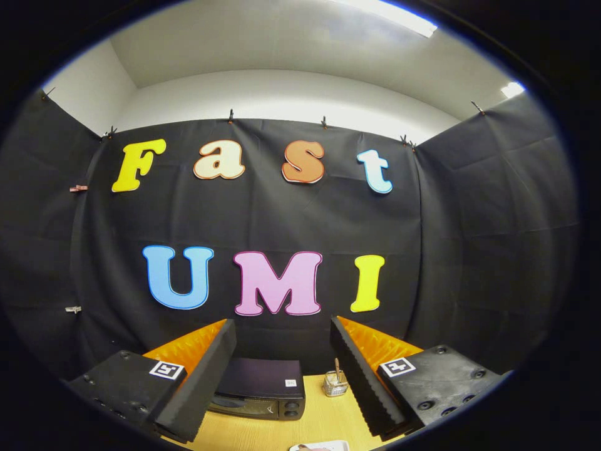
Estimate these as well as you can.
(1) Estimate how far from the lens the spot at (384, 320) is.
Solution: 827 mm.
(2) What margin of depth does the spot at (390, 121) have over the spot at (346, 222)?
Solution: 349 mm.
(3) What's the z-distance of the spot at (405, 138) from the camera?
Solution: 1177 mm.
(4) Find the depth of the spot at (440, 274).
Solution: 877 mm.
(5) Work out how far the spot at (440, 274) is from the spot at (346, 222).
Solution: 651 mm.
